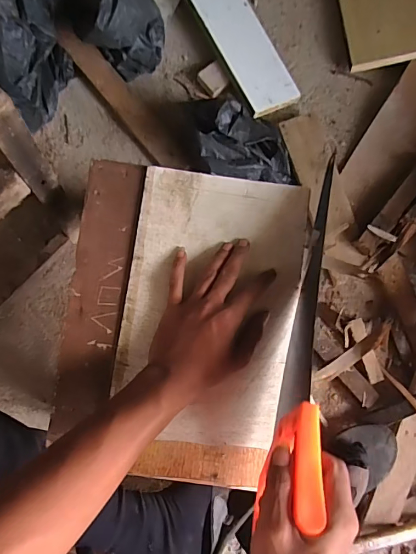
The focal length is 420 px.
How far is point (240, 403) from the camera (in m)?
0.445
